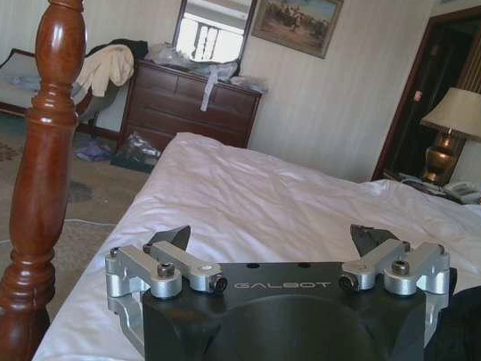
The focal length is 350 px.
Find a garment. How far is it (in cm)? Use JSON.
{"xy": [111, 64], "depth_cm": 278.9}
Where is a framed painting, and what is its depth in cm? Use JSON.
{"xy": [297, 17], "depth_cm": 359.7}
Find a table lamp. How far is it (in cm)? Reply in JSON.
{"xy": [458, 115], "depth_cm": 249.9}
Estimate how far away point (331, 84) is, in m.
3.806
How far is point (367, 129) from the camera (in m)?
3.966
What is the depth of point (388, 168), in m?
3.944
